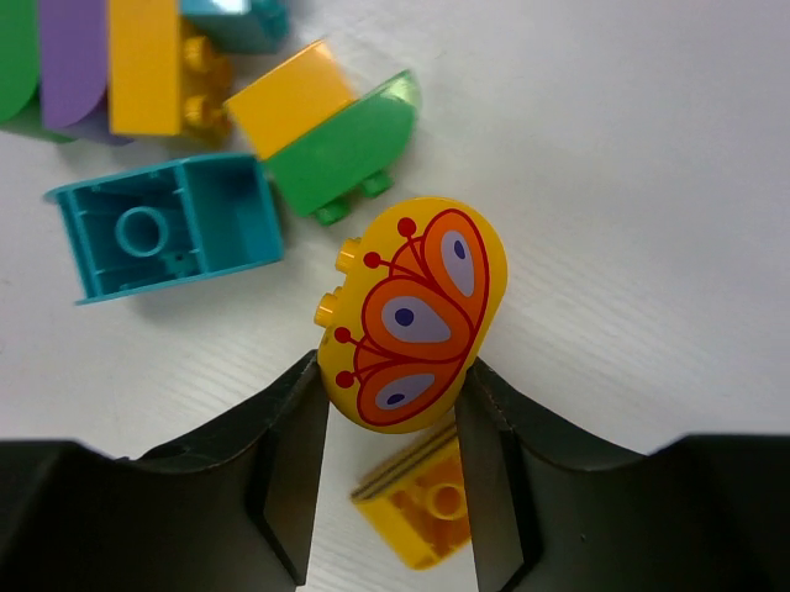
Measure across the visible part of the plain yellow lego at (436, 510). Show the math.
Real size: about 3.6 cm
Opposite edges: (397, 454), (462, 546)
Size in the image = sqrt((462 - 397)^2 + (546 - 454)^2) = 113 px
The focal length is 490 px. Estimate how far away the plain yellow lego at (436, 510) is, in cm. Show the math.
Distance from the camera = focal length * real size / size in the image = 490 * 3.6 / 113 = 15.6 cm
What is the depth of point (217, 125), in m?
0.146
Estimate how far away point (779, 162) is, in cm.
16.1
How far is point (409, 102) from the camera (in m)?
0.130
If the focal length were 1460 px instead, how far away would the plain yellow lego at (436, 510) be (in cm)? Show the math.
Distance from the camera = focal length * real size / size in the image = 1460 * 3.6 / 113 = 46.5 cm
